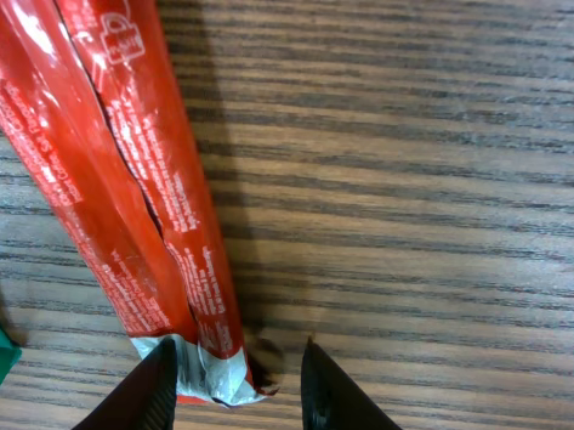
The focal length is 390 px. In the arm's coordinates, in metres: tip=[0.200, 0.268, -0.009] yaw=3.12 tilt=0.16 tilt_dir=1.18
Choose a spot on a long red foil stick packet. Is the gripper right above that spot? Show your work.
Long red foil stick packet: at (66, 55)
Spot straight below the gripper: (238, 362)
Offset right in the image ≈ -0.026 m
Offset up in the image ≈ 0.069 m
Image right, in the arm's axes = (cos(yaw), sin(yaw)) = (cos(3.12), sin(3.12)) = (-1.000, 0.022)
Image up, in the arm's axes = (-sin(yaw), cos(yaw)) = (-0.022, -1.000)
Move = offset right * image right + offset up * image up = -0.026 * (-1.000, 0.022) + 0.069 * (-0.022, -1.000) = (0.024, -0.070) m
Target = tip + move = (0.200, 0.268) + (0.024, -0.070) = (0.224, 0.198) m
Distance to move = sqrt(0.024^2 + (-0.070)^2) = 0.074 m
Lined up (within 0.02 m)? 0.074 >= 0.02, so no
